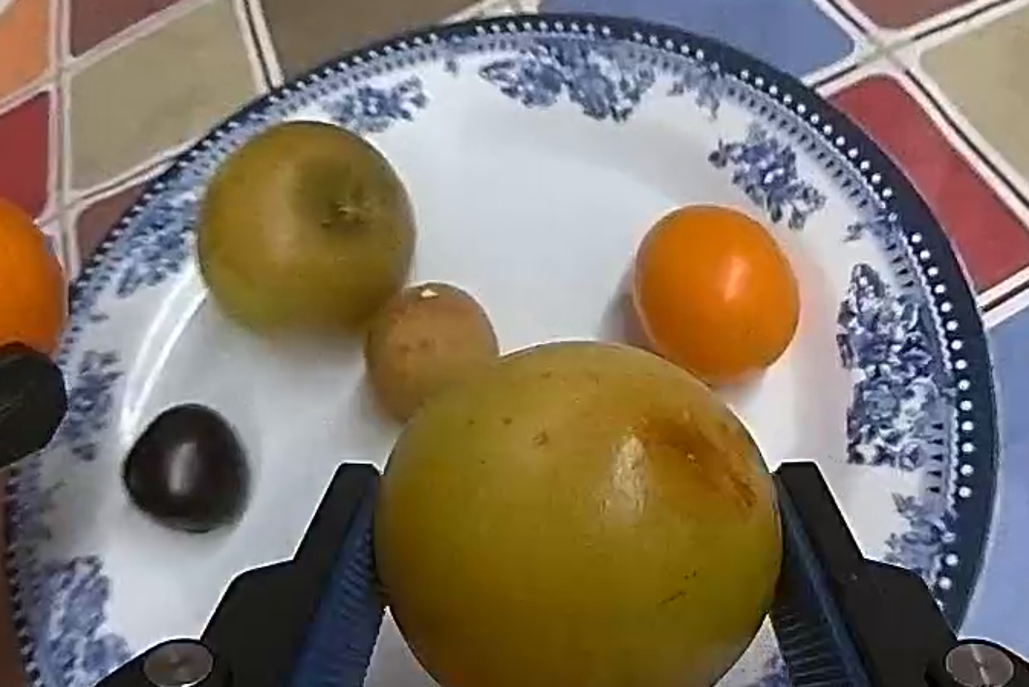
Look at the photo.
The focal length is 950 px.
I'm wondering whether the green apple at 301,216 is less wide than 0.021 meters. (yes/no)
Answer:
no
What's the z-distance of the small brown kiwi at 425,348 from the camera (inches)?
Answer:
approx. 7.2 inches
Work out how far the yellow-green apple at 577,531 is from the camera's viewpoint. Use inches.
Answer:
approx. 3.5 inches
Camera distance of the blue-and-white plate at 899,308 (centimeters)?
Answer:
approx. 18.1 centimeters
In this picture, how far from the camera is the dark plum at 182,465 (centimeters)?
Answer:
approx. 17.7 centimeters
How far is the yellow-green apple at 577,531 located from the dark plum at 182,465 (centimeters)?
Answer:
approx. 12.1 centimeters
